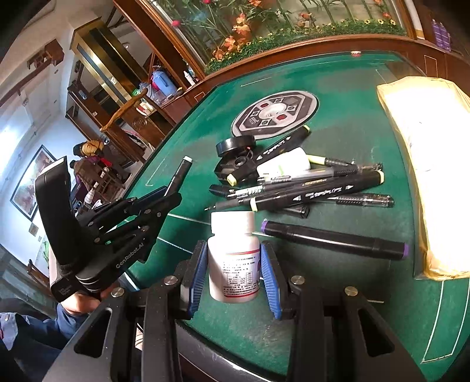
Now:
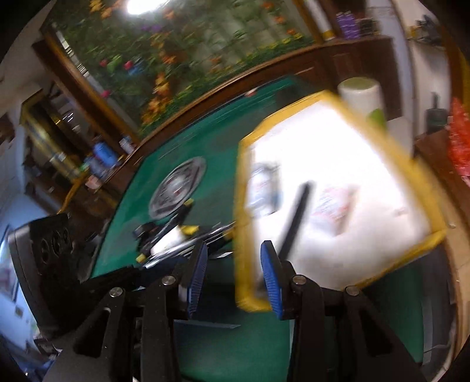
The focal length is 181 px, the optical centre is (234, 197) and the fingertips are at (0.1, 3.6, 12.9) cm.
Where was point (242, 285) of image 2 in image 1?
[426, 248]
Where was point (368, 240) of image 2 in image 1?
out of view
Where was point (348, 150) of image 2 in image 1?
out of view
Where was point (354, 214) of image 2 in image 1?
out of view
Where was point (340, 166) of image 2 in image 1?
out of view
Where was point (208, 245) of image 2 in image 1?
[353, 183]
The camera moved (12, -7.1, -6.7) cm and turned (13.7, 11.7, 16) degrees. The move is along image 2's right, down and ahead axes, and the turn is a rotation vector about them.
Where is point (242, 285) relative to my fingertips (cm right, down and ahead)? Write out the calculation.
In image 1: (426, 248)
Lens distortion: too large to triangulate
Estimated depth ≈ 16.1 cm
Right of the camera ≈ 0.8 cm
Down from the camera ≈ 8.5 cm
From the fingertips = (right, down, depth) - fingertips = (0.8, 8.5, 16.1) - (0.1, 3.6, 12.9) = (0.7, 4.9, 3.2) cm
Would the fingertips close on that exact spot? no
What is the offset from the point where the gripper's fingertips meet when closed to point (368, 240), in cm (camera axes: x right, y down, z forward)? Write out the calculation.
In image 1: out of view, so can't triangulate
Estimated depth ≈ 13.5 cm
Right of the camera ≈ 13.0 cm
Down from the camera ≈ 4.1 cm
From the fingertips = (right, down, depth) - fingertips = (13.0, 4.1, 13.5) - (0.1, 3.6, 12.9) = (12.9, 0.5, 0.6) cm
Would the fingertips close on that exact spot? no
